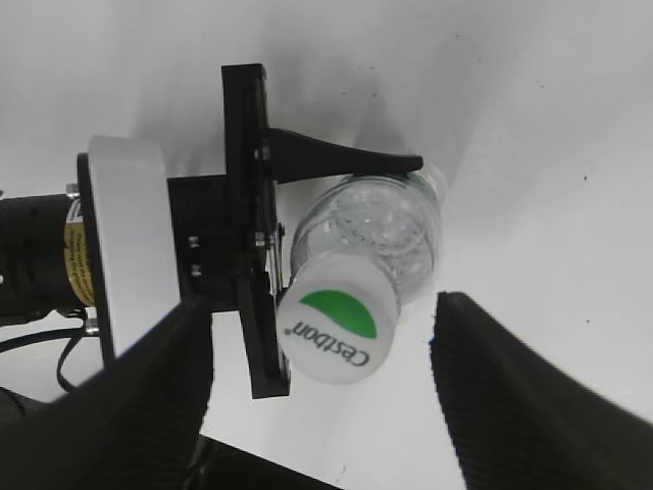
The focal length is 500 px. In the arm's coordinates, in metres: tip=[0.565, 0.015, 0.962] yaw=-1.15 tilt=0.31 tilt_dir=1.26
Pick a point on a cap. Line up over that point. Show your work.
Cap: at (337, 333)
Where the gripper would land: (331, 317)
Gap right in the picture ≈ 0.002 m
Gap up in the picture ≈ -0.004 m
Picture right, in the arm's axes = (cos(yaw), sin(yaw)) = (cos(-1.15), sin(-1.15)) = (0.408, -0.913)
Picture up, in the arm's axes = (-sin(yaw), cos(yaw)) = (0.913, 0.408)
Move = gap right × picture right + gap up × picture up = 0.002 × (0.408, -0.913) + (-0.004) × (0.913, 0.408) = (-0.003, -0.003) m
Goal = tip + move = (0.565, 0.015) + (-0.003, -0.003) = (0.562, 0.012) m
Length of the move = √((-0.003)² + (-0.003)²) = 0.004 m
Lined up already (within 0.02 m)? 0.004 < 0.02, so yes
